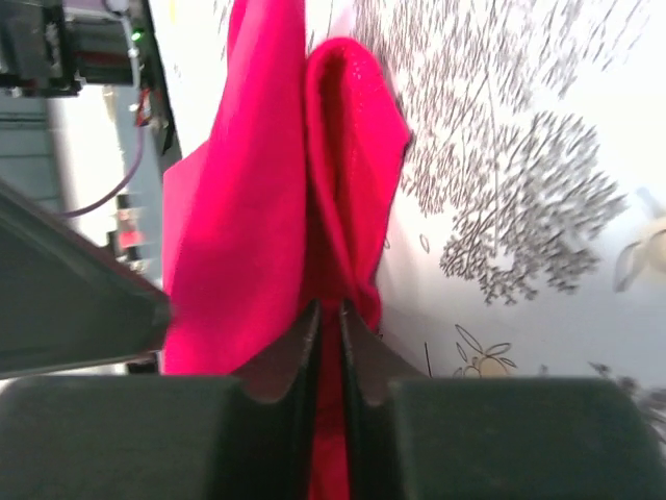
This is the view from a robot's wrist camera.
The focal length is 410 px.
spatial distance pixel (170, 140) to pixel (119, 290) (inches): 14
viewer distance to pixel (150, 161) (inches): 20
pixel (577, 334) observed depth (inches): 3
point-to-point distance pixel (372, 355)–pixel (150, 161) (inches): 20
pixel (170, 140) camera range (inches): 16
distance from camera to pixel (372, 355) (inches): 4
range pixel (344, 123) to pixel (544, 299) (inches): 3
